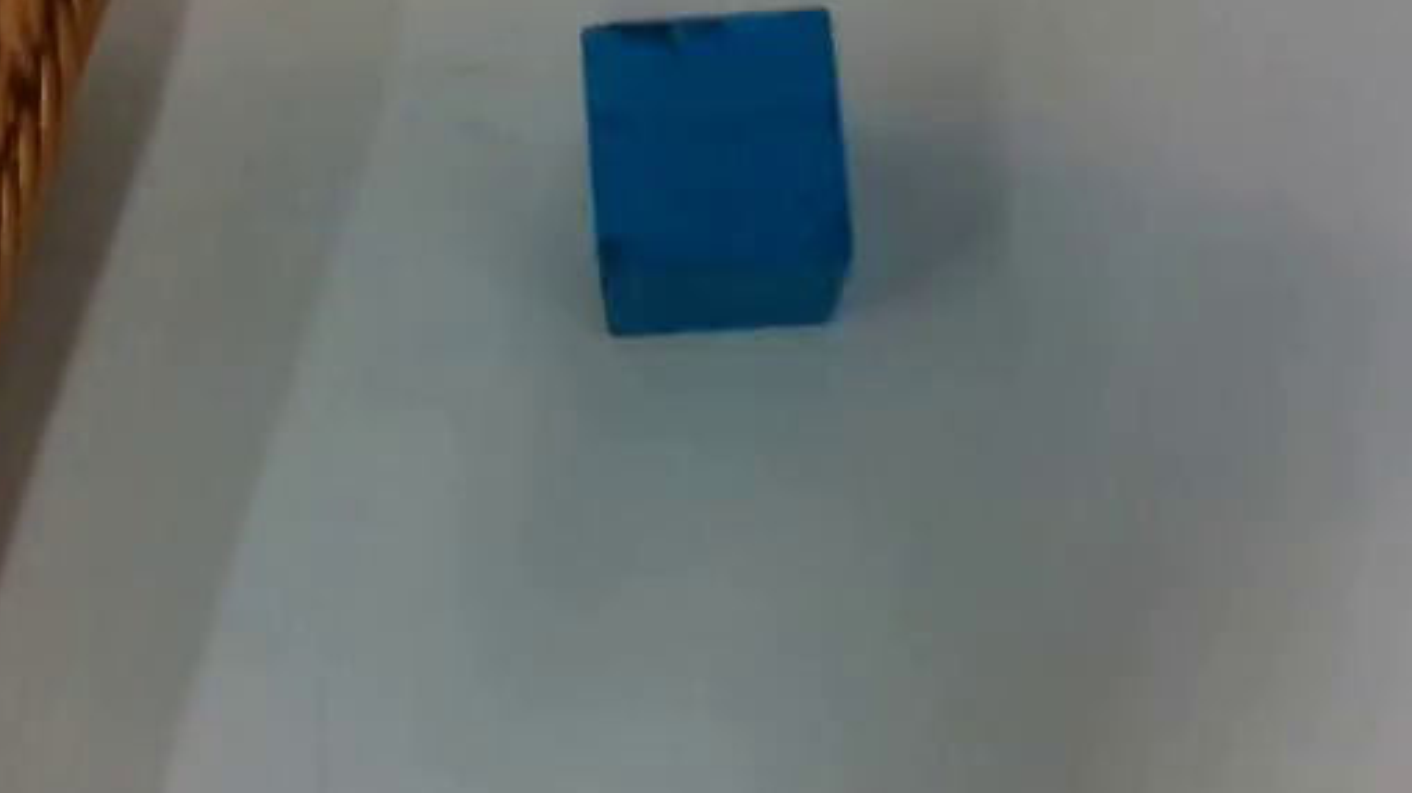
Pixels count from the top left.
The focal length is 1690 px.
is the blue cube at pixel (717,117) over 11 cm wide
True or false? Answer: False
